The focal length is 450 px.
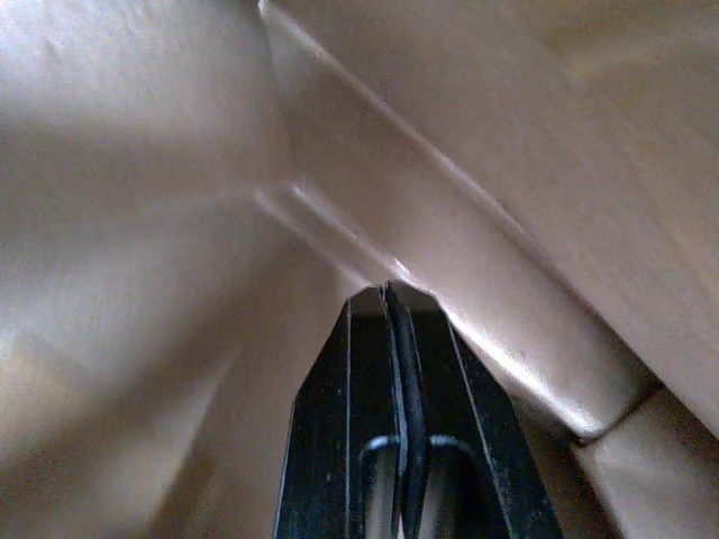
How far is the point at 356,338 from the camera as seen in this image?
0.072 meters

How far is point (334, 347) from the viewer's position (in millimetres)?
72

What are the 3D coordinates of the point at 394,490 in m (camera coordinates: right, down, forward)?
(0.006, 0.031, 0.063)

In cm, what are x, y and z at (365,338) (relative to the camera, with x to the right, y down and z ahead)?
(0.2, 1.1, 7.2)

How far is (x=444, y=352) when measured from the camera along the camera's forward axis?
0.072 meters

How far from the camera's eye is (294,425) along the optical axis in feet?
0.203

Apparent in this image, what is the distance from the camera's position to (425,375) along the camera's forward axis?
0.067 meters

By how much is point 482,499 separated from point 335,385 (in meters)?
0.025

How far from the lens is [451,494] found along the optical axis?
2.40 inches

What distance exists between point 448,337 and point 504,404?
0.045 feet

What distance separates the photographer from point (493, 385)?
6.9 centimetres

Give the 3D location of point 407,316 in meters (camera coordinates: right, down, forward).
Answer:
(0.009, 0.008, 0.075)

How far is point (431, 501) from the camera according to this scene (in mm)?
63

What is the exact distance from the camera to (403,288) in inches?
3.34
